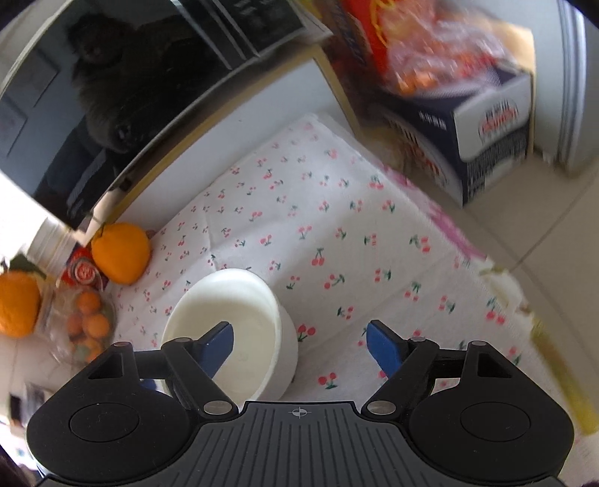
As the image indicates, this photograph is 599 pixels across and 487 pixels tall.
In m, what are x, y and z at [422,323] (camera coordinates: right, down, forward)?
(0.084, 0.045, 0.177)

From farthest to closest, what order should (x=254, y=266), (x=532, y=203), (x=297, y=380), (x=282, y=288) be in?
1. (x=532, y=203)
2. (x=254, y=266)
3. (x=282, y=288)
4. (x=297, y=380)

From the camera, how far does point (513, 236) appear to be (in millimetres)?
449

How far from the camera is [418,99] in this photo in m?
0.420

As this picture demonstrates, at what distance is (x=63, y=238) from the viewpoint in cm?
34.8

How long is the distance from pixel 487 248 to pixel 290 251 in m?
0.433

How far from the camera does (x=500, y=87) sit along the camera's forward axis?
1.109 ft

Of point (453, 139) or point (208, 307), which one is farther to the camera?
point (453, 139)

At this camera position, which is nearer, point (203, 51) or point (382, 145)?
point (203, 51)

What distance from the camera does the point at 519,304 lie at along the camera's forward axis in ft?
0.499

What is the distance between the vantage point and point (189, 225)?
39.2 centimetres

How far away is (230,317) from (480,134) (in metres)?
0.513

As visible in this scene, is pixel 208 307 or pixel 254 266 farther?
pixel 254 266

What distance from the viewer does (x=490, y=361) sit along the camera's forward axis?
69 millimetres

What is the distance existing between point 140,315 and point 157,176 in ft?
0.716

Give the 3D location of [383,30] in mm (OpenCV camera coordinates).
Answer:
(159, -435, 383)

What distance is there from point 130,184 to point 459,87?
2.001 feet

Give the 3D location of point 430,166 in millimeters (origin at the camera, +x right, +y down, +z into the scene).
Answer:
(293, -207, 559)

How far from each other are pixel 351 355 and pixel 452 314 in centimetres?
7.8

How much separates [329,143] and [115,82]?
29.0cm

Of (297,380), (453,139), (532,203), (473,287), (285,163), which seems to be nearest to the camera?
(473,287)

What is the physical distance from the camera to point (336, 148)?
1.009 feet

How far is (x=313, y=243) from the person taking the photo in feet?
0.857
